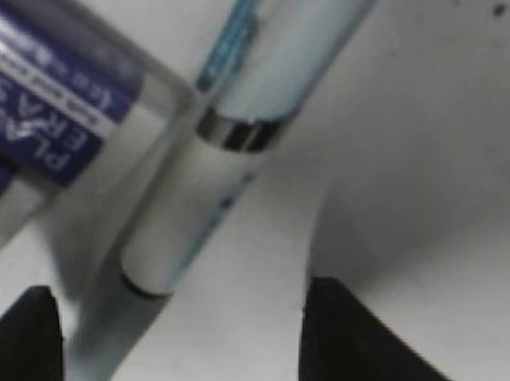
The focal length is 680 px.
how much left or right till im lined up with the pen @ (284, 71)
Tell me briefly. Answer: 1.4 cm to the right, more or less.
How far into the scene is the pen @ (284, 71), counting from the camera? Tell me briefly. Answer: 9.4 cm or so.
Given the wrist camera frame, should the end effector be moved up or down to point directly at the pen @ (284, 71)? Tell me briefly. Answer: Up, in its own frame.
